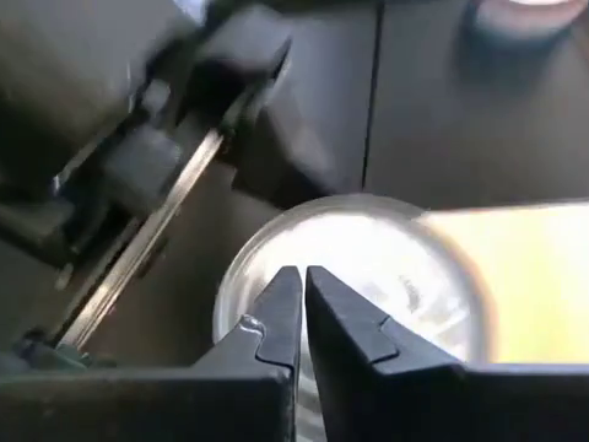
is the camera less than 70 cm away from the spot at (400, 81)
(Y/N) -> Y
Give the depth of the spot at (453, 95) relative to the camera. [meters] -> 0.299 m
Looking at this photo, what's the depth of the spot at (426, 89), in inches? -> 12.0 in
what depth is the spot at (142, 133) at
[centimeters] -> 12.8 cm
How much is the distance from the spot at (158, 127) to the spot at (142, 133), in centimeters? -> 1.1 cm
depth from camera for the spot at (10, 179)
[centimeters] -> 10.6 cm
